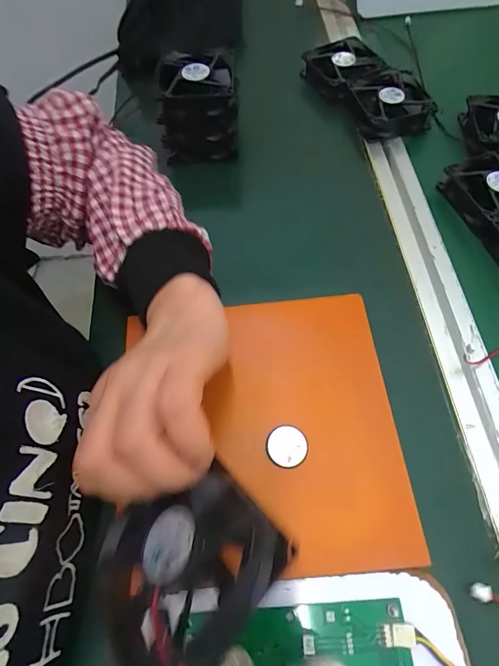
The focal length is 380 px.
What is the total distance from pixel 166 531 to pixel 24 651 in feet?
0.335

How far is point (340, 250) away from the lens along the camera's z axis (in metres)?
0.633

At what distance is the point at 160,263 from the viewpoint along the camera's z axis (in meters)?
0.284

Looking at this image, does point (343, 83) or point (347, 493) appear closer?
point (347, 493)

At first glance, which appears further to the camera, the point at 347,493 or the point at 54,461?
the point at 347,493

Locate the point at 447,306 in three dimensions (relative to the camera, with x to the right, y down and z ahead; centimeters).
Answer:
(18.2, -2.4, 35.3)

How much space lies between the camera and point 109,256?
0.958 ft

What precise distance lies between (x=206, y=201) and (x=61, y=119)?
0.798 ft

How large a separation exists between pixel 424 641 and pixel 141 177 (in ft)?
1.207

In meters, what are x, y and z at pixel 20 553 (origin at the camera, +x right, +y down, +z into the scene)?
(-0.121, 0.116, 0.202)

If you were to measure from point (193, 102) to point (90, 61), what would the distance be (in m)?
0.250

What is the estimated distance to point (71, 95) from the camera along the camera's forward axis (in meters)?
0.299

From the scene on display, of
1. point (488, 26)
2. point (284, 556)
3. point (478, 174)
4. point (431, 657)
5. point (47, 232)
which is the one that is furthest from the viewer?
point (488, 26)

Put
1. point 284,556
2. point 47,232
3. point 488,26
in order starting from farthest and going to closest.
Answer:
point 488,26
point 47,232
point 284,556

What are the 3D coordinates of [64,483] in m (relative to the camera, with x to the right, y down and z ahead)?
(-0.110, 0.090, 0.228)

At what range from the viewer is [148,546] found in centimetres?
18.0

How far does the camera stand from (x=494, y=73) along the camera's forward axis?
70.3 centimetres

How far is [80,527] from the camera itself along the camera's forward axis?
0.795 ft

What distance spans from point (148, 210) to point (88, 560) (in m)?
0.242

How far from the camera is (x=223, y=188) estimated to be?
1.622ft

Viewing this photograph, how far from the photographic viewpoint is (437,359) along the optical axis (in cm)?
32.6

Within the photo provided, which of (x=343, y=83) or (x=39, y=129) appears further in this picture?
(x=343, y=83)

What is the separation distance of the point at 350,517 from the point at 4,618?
20.8 centimetres
